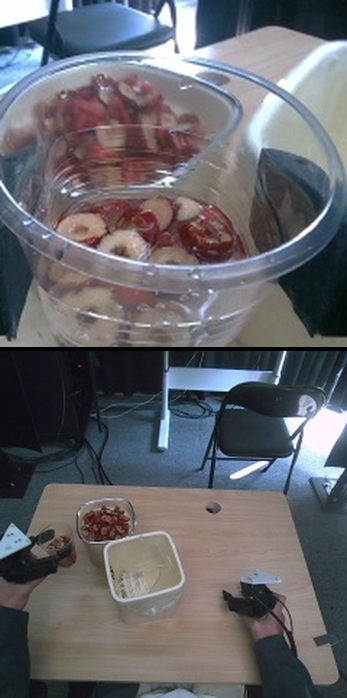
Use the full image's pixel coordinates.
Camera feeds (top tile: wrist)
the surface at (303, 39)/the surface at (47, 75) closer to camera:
the surface at (47, 75)
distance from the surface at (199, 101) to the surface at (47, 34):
107 cm
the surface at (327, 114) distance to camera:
29 cm
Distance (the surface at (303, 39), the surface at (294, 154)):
66 cm
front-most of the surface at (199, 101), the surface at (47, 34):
the surface at (199, 101)
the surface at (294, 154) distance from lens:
10 cm
